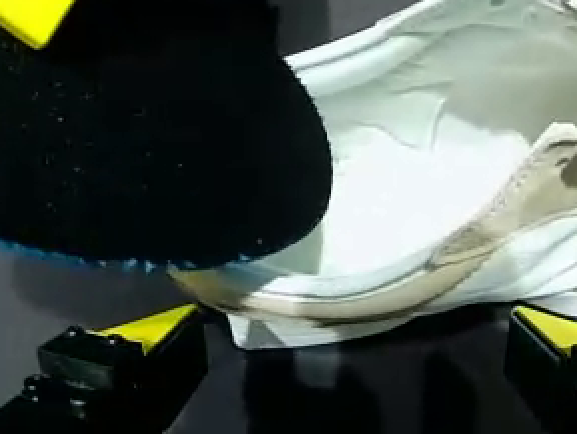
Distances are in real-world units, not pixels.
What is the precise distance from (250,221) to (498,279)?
0.070 metres

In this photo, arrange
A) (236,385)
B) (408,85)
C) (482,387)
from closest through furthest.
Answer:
(408,85)
(482,387)
(236,385)

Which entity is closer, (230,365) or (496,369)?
(496,369)

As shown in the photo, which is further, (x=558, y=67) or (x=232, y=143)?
(x=558, y=67)

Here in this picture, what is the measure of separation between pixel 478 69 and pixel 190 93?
0.094 m

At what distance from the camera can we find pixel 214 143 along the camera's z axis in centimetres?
8.7

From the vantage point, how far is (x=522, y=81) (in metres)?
0.122

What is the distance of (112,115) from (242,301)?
0.203ft

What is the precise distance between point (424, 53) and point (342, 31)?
0.133 metres

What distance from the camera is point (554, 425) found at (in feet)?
0.242

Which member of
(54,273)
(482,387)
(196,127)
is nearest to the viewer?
(196,127)

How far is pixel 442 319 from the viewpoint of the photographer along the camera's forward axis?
17.6 cm

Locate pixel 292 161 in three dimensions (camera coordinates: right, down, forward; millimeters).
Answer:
(1, -14, 104)

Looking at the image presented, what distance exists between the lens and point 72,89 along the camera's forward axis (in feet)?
0.223

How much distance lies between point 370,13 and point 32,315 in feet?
0.916

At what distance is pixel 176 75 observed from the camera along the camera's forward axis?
0.085 meters

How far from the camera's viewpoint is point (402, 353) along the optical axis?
175 mm

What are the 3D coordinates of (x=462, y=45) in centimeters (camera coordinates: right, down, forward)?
(5.3, -5.3, 11.6)

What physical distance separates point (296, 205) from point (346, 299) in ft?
0.094

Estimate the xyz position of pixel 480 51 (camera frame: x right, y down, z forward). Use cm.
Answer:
(6.0, -5.2, 11.7)

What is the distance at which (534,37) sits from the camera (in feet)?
0.351

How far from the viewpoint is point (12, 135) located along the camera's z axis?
0.190 ft

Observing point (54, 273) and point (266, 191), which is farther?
point (54, 273)
